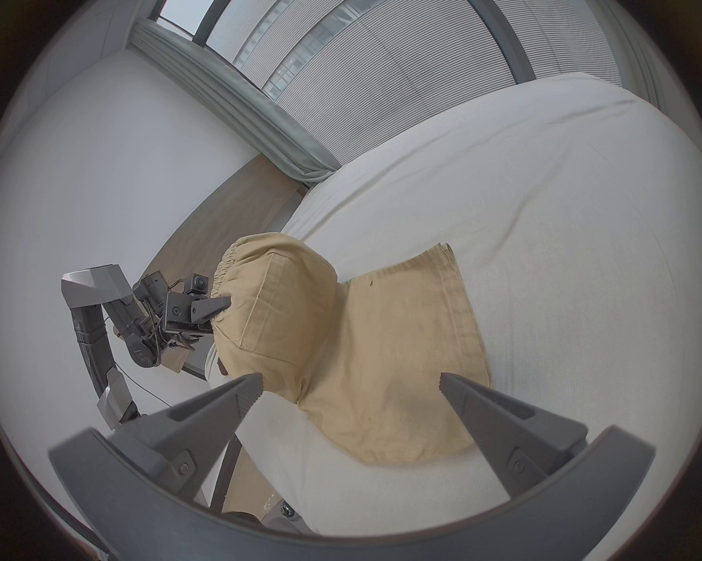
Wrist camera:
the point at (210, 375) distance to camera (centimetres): 66
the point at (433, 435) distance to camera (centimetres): 14
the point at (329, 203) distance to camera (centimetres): 79
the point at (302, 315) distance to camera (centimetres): 24
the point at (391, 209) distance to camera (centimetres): 43
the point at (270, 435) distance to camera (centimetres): 27
